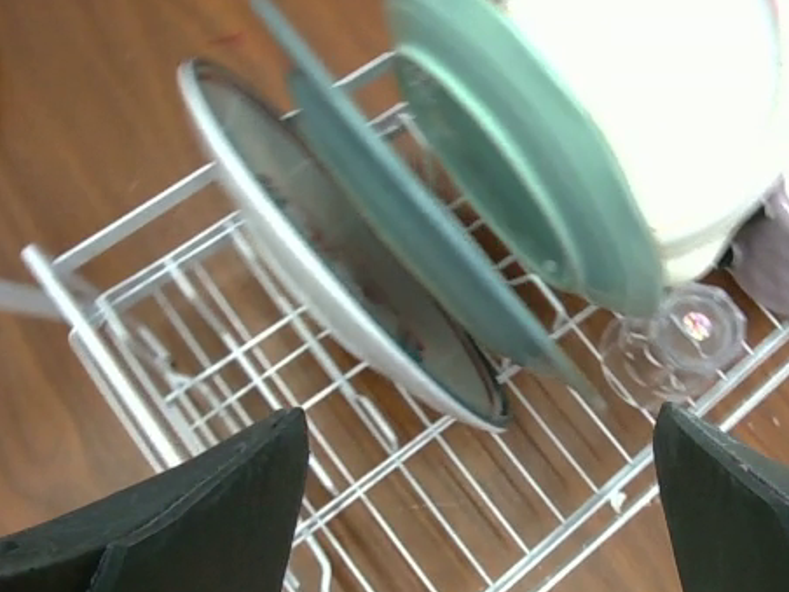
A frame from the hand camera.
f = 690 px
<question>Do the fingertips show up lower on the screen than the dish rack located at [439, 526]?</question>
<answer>No</answer>
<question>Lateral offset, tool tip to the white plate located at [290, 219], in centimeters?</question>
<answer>6 centimeters to the left</answer>
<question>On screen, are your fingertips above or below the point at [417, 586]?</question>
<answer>Above</answer>
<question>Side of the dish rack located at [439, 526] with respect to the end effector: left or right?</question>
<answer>Left</answer>
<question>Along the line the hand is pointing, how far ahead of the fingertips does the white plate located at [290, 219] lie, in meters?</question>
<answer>0.08 meters</answer>
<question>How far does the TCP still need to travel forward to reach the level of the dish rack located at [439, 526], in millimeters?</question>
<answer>95 millimeters</answer>
